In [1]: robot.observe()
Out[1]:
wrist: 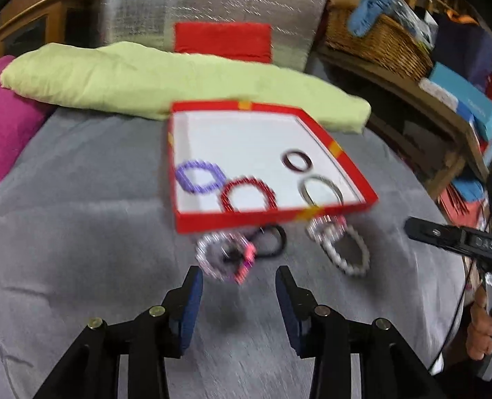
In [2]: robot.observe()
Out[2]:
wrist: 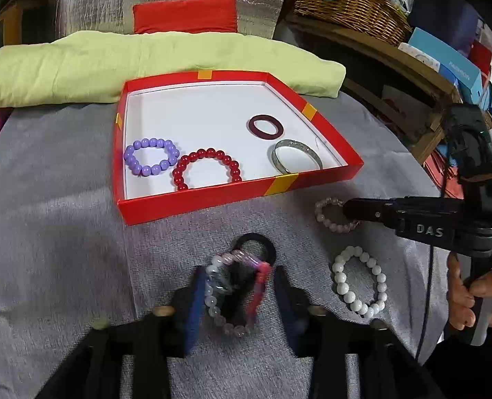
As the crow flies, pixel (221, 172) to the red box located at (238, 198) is 0.035 metres.
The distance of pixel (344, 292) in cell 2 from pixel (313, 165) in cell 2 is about 0.151 metres.
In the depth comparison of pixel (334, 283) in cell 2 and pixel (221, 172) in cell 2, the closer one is pixel (334, 283) in cell 2.
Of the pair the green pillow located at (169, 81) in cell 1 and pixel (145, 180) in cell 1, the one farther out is the green pillow located at (169, 81) in cell 1.
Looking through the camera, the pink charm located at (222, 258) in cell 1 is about 0.182 metres away.
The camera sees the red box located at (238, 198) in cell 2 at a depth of 0.182 metres.
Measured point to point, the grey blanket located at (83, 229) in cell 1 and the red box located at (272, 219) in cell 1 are 0.198 metres apart.
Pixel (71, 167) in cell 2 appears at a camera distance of 0.174 metres.
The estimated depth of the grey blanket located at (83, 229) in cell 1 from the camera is 0.166 metres.
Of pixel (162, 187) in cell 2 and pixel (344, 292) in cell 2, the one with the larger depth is pixel (162, 187) in cell 2.
